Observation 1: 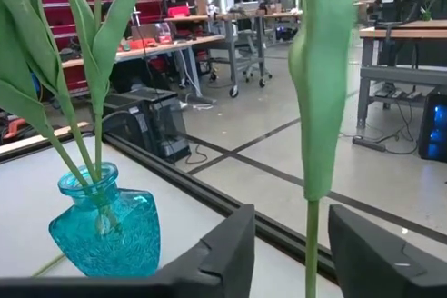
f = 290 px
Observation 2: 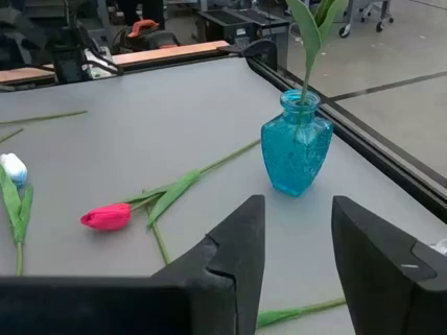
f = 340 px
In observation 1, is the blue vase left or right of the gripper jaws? left
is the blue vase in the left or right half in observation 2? right
